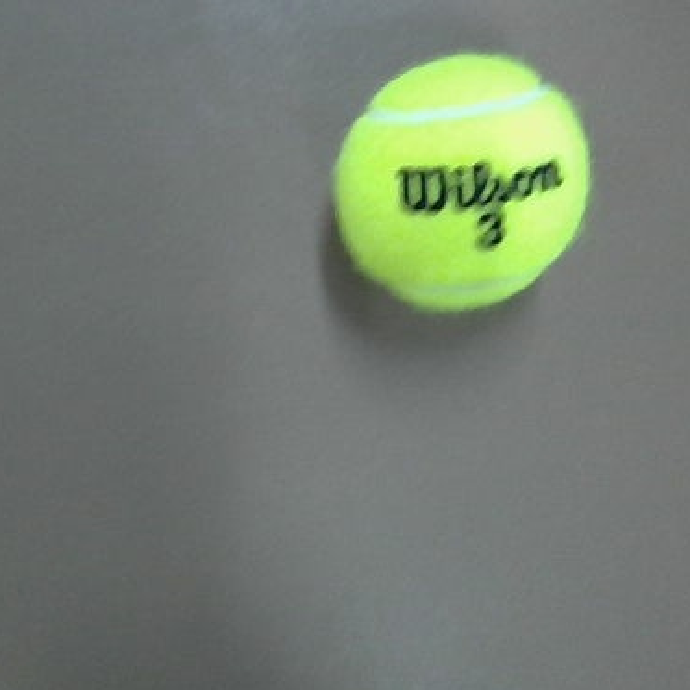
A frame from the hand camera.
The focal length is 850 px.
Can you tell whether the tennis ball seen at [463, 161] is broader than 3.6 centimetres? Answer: Yes.
